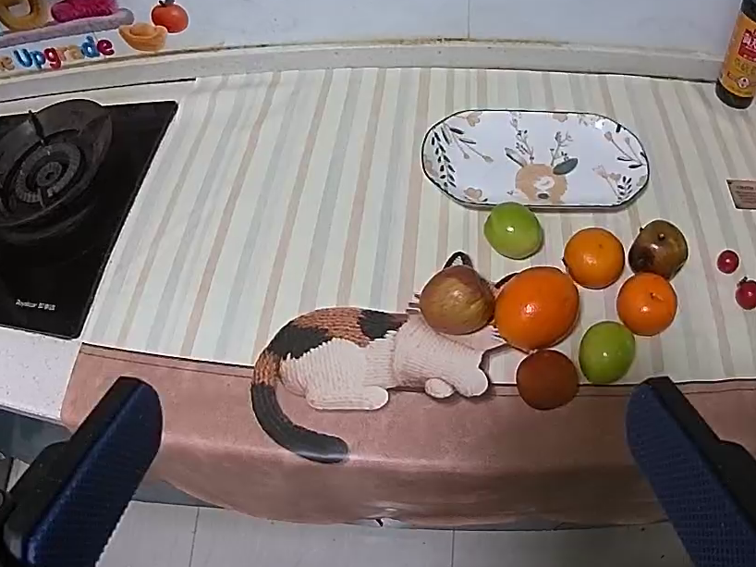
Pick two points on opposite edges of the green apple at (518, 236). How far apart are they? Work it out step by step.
Physical size ≈ 6.5 cm
Edge pixels: (491, 209), (534, 252)
Size in pixels = √((534 - 491)² + (252 - 209)²) = 61 px
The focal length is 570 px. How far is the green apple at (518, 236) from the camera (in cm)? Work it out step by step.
Distance from the camera = focal length × physical size / size in pixels = 570 × 6.5 / 61 = 60.7 cm
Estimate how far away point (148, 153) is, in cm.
75.6
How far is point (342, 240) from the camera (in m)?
0.639
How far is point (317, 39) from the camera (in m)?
0.810
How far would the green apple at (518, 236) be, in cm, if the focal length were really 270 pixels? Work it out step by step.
Distance from the camera = focal length × physical size / size in pixels = 270 × 6.5 / 61 = 28.8 cm
